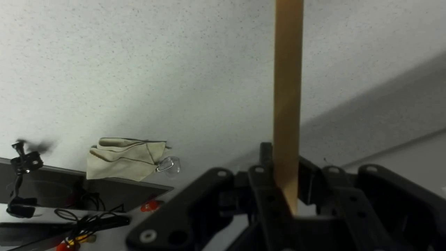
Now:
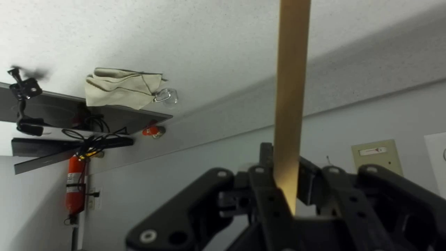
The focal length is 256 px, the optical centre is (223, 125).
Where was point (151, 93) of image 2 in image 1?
[154, 162]
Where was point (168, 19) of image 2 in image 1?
[176, 86]
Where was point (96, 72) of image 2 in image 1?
[101, 142]
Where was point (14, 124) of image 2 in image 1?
[5, 205]
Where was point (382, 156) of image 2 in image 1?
hidden
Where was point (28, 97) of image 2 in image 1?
[27, 170]
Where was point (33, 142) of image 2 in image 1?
[21, 226]
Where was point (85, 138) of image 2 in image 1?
[79, 219]
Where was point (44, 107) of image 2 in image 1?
[40, 185]
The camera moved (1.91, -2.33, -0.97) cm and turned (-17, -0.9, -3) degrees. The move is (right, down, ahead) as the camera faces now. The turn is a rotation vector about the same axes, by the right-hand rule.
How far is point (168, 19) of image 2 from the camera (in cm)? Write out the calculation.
Match in image 1: (176, 86)
Lens distortion: small
Corrected for the turn = (176, 86) rotated by (17, 0.9, 3) degrees = (180, 0)
Parallax in y = 0 − 19 = -19 px
Pixels from centre = 0 − 125 = -125 px
Depth = (focal length × move down − pixels from centre × move ahead) ÷ parallax = (256 × (-2.33) − (-125) × (-0.97)) ÷ (-19) = (-596.48 − 121.25) ÷ (-19) = -717.73 ÷ (-19) = 37.8 cm
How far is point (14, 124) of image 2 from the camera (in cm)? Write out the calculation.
Match in image 1: (5, 205)
Lens distortion: small
Corrected for the turn = (5, 205) rotated by (17, 0.9, 3) degrees = (18, 115)
Parallax in y = 115 − 124 = -9 px, too small to triangulate
Estimated depth ≈ 78.2 cm
